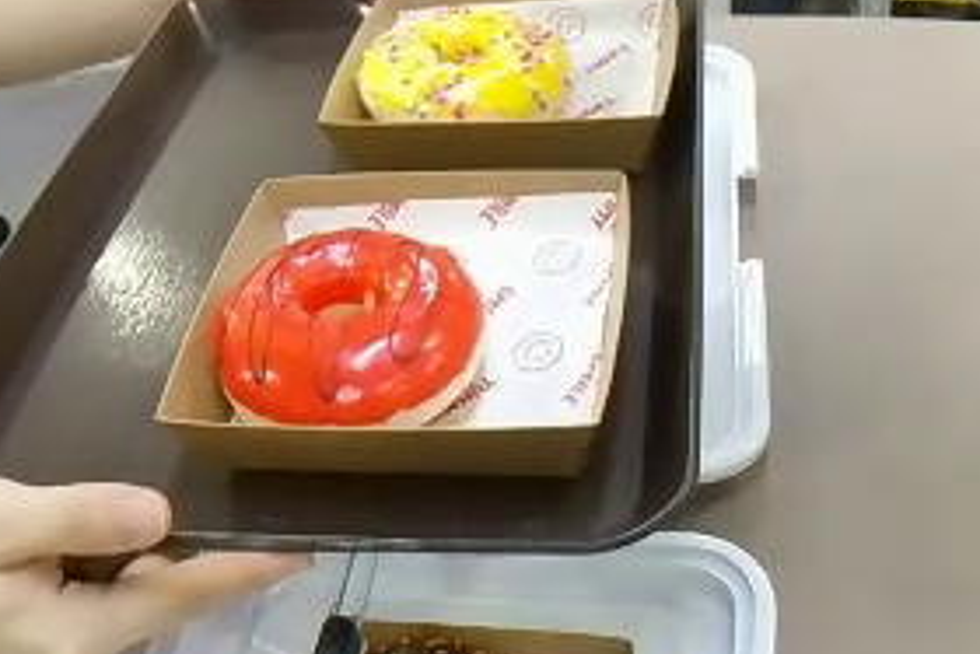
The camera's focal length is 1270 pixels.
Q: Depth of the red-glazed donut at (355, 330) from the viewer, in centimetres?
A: 41.5 centimetres
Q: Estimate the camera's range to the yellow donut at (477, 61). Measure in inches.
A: 20.6 inches
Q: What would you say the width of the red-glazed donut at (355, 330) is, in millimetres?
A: 93 millimetres
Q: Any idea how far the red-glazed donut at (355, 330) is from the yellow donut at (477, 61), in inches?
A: 6.7 inches
